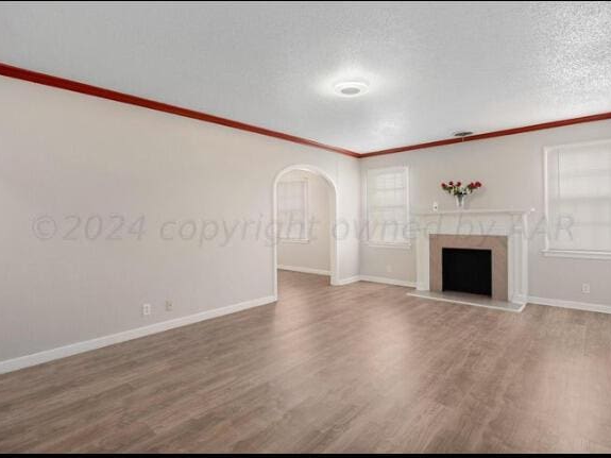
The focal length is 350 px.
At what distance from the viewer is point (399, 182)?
265 inches

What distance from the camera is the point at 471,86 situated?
3.56 meters

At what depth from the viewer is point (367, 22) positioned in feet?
7.81

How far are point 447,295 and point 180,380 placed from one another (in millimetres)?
4407

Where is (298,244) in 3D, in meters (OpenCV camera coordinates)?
(-0.19, 0.40, 8.74)

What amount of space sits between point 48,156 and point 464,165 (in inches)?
228

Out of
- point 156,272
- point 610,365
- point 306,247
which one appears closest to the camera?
point 610,365

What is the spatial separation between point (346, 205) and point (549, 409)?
195 inches

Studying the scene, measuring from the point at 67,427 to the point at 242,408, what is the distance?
1103mm

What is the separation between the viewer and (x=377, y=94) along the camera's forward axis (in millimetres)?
3728

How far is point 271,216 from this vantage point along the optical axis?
540 centimetres

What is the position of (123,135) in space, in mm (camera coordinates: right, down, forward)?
(-1990, -1024, 3753)

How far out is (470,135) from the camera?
5628 mm

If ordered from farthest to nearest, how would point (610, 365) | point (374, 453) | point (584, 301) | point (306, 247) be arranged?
point (306, 247), point (584, 301), point (610, 365), point (374, 453)

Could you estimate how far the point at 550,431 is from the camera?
212 cm

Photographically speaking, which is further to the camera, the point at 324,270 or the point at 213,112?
the point at 324,270

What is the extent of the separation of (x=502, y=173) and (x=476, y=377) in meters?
3.78

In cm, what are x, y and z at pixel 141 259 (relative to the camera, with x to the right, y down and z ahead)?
(-186, 35, 391)

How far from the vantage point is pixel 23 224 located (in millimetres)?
3113

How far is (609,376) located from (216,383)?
3195 mm

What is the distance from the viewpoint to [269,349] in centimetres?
350

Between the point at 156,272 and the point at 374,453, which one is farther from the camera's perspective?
the point at 156,272
